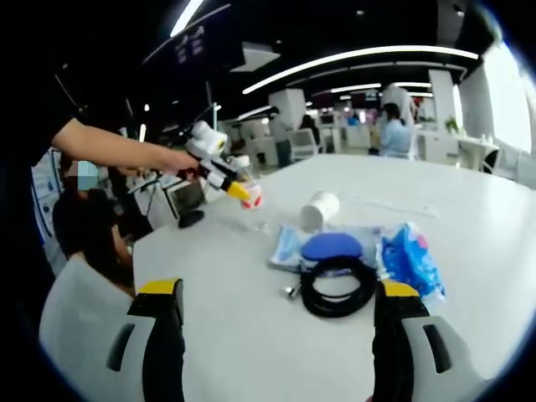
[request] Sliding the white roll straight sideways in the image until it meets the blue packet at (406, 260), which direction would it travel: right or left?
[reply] right
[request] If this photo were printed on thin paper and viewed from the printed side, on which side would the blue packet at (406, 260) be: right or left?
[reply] right
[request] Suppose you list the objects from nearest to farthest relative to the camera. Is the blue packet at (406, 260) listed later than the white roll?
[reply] no
